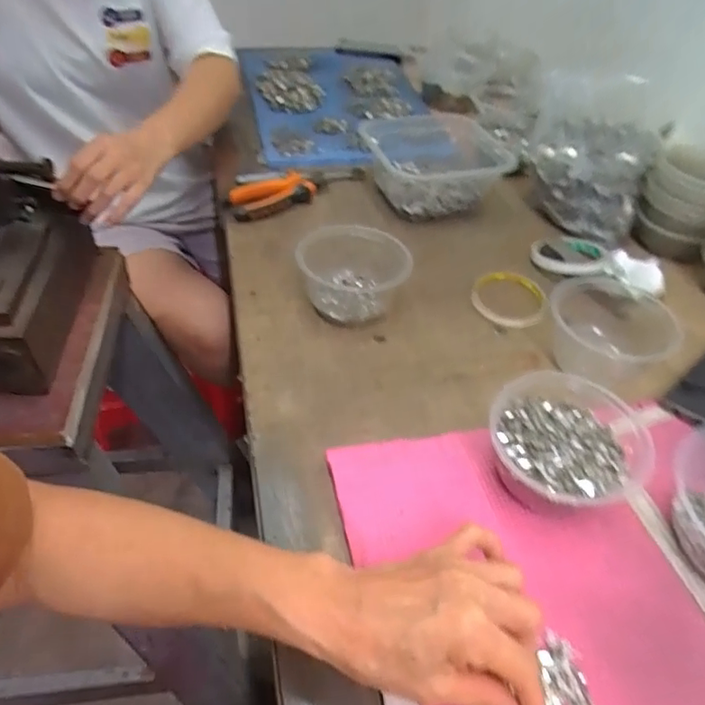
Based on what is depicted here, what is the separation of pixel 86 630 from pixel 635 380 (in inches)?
36.32

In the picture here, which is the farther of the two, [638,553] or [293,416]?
[293,416]

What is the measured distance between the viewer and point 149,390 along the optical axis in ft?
2.836

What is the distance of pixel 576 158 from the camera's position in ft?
2.318

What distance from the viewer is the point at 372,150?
32.81 inches

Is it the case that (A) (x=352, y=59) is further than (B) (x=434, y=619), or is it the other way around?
(A) (x=352, y=59)

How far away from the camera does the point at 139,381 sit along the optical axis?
0.839m

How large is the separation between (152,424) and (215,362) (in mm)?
225

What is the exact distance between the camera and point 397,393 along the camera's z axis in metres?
0.507

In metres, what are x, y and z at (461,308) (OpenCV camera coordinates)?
(0.115, -0.047, 0.590)

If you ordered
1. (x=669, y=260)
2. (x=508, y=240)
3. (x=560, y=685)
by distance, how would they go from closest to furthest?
(x=560, y=685) → (x=669, y=260) → (x=508, y=240)

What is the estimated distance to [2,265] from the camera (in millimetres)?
518

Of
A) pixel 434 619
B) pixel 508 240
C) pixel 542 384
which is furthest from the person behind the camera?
pixel 508 240

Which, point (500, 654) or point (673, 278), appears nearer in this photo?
point (500, 654)

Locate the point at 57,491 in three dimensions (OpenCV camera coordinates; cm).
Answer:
(-18.9, 8.9, 35.5)

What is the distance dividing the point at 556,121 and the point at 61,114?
2.267 feet

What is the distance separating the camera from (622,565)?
392 millimetres

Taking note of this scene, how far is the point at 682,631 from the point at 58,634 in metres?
0.937

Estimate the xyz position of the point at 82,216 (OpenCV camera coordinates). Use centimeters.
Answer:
(-28.4, -14.3, 57.6)

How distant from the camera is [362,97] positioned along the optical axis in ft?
3.287

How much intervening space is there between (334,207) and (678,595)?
1.873 ft

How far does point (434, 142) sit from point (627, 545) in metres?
0.618

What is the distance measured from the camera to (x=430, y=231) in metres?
0.723
